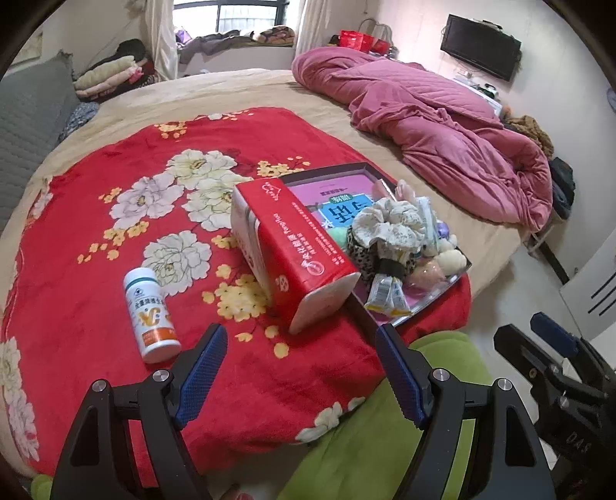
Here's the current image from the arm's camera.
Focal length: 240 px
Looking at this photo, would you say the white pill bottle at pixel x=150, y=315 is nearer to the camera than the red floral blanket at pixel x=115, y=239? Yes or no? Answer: Yes
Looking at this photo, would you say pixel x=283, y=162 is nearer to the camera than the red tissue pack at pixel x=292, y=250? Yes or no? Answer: No
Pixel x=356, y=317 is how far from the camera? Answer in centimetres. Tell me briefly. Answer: In camera coordinates, pixel x=356, y=317 has a depth of 27.7 cm.
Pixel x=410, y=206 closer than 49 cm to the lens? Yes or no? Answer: Yes
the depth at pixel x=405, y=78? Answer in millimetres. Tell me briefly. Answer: The distance between the lens and pixel x=405, y=78 is 675 mm.
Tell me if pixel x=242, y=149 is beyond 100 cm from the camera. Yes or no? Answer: No
